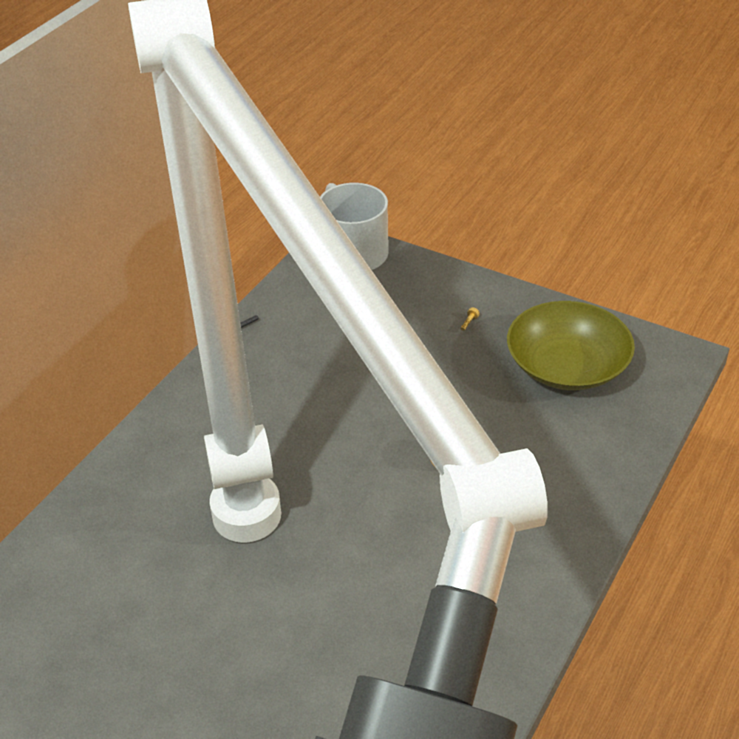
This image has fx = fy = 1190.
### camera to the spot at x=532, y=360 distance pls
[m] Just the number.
1.39

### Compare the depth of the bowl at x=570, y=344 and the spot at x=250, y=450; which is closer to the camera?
spot at x=250, y=450

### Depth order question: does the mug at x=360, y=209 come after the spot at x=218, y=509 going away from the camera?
Yes.

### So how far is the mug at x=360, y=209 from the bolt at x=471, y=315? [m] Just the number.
0.23

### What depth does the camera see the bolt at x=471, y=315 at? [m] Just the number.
1.44

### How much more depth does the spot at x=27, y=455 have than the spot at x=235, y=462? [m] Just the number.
0.46

